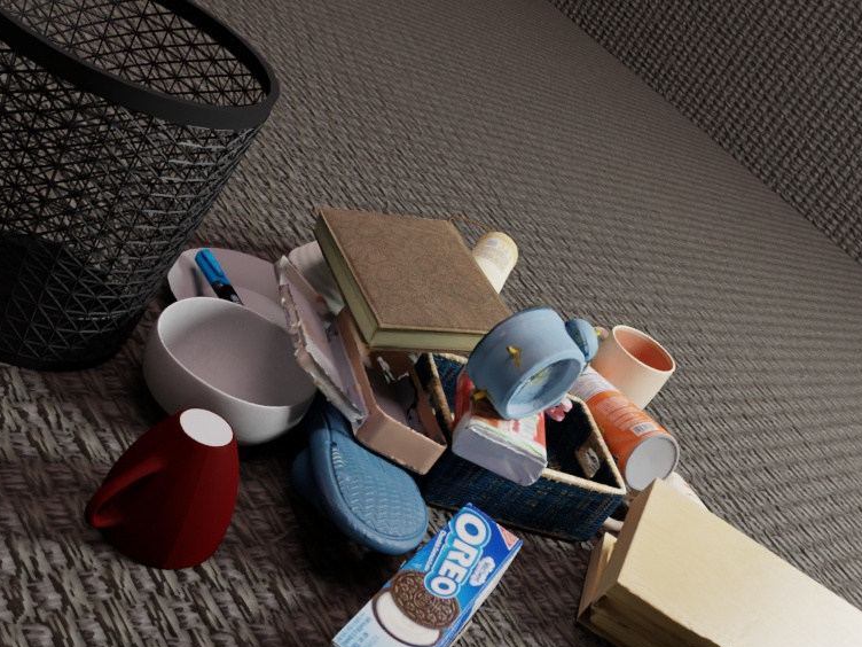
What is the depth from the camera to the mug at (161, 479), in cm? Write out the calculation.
Opposite edges: (222, 418), (128, 557)
True size across the line of sight ≈ 10.9 cm
Apparent size = √((222 − 128)² + (557 − 418)²) = 168 px
Focal length ≈ 1050 px
Distance from the camera = focal length × true size ÷ apparent size = 1050 × 10.9 ÷ 168 = 68.1 cm
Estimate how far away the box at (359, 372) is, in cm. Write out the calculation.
Opposite edges: (278, 260), (435, 463)
True size across the line of sight ≈ 21.5 cm
Apparent size = √((435 − 278)² + (463 − 260)²) = 257 px
Distance from the camera = focal length × true size ÷ apparent size = 1050 × 21.5 ÷ 257 = 87.8 cm
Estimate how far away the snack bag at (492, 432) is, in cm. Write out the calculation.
Opposite edges: (455, 410), (547, 460)
True size across the line of sight ≈ 8.8 cm
Apparent size = √((547 − 455)² + (460 − 410)²) = 105 px
Distance from the camera = focal length × true size ÷ apparent size = 1050 × 8.8 ÷ 105 = 88.0 cm
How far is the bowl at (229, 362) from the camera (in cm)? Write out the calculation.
Opposite edges: (148, 336), (310, 405)
True size across the line of sight ≈ 13.7 cm
Apparent size = √((310 − 148)² + (405 − 336)²) = 176 px
Distance from the camera = focal length × true size ÷ apparent size = 1050 × 13.7 ÷ 176 = 81.7 cm
